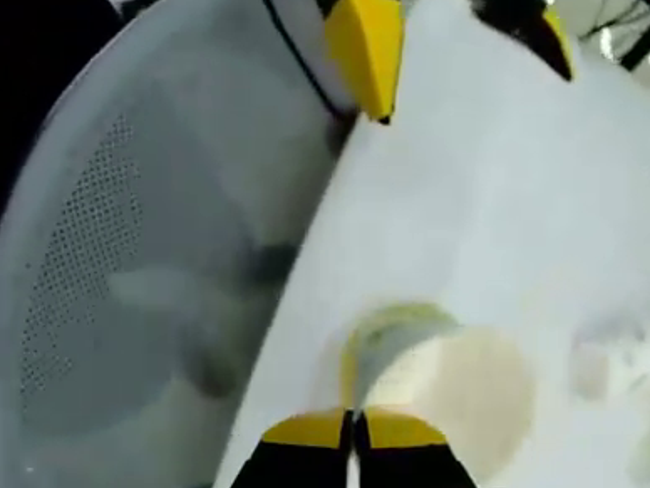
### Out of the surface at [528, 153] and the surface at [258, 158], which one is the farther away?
The surface at [528, 153]

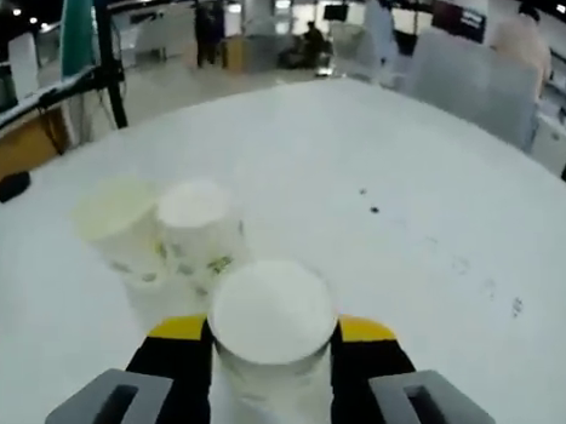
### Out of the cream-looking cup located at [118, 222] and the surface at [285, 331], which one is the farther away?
The cream-looking cup located at [118, 222]

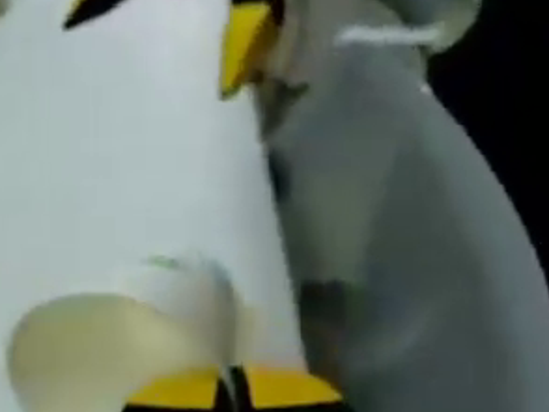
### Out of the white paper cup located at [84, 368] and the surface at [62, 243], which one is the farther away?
The surface at [62, 243]

